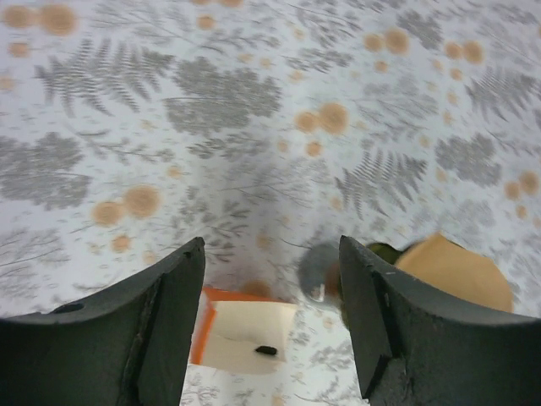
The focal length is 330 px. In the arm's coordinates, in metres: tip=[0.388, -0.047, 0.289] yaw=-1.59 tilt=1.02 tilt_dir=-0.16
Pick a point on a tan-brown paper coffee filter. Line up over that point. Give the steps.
Tan-brown paper coffee filter: at (468, 275)
Going straight down, the gripper lands at: (224, 249)
Gap right in the image ≈ 0.155 m
Gap up in the image ≈ -0.019 m
Image right, in the arm's axes = (cos(yaw), sin(yaw)) = (cos(-1.59), sin(-1.59)) = (-0.019, -1.000)
Image up, in the arm's axes = (-sin(yaw), cos(yaw)) = (1.000, -0.019)
Move = gap right * image right + gap up * image up = 0.155 * (-0.019, -1.000) + (-0.019) * (1.000, -0.019) = (-0.022, -0.155) m
Goal = tip + move = (0.388, -0.047) + (-0.022, -0.155) = (0.366, -0.202) m
Distance to move = sqrt((-0.022)^2 + (-0.155)^2) = 0.157 m
Lined up to begin with (within 0.02 m)? 0.157 >= 0.02, so no
